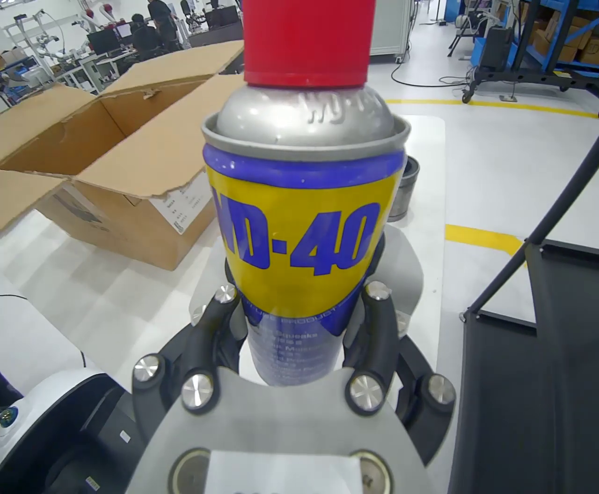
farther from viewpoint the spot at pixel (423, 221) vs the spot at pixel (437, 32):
The spot at pixel (437, 32)
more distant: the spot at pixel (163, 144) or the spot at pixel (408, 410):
The spot at pixel (163, 144)
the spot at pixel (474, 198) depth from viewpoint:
42.4 inches
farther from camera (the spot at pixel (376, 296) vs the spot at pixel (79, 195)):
The spot at pixel (79, 195)
